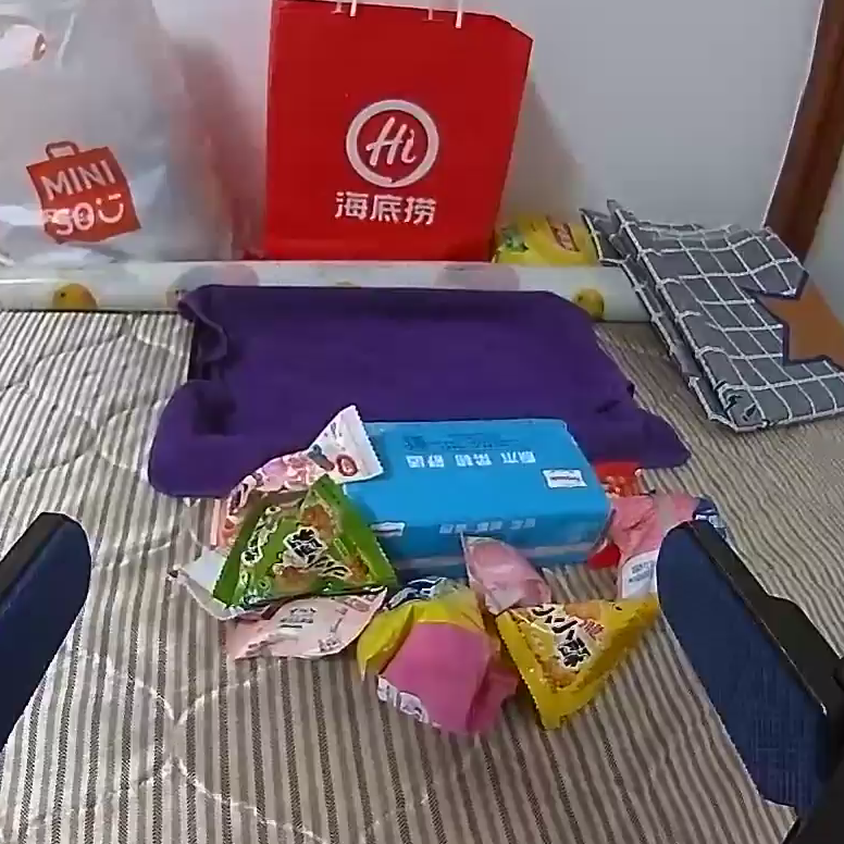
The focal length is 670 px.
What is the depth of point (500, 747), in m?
0.283
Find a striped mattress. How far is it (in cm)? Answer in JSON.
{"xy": [176, 814], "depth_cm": 23.5}
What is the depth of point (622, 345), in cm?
63.9
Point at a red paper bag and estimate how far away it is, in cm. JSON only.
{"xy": [394, 107], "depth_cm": 58.1}
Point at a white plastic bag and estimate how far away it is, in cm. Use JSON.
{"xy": [67, 136], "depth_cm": 50.9}
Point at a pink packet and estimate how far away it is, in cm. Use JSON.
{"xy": [503, 573], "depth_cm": 33.3}
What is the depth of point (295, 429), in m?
0.477
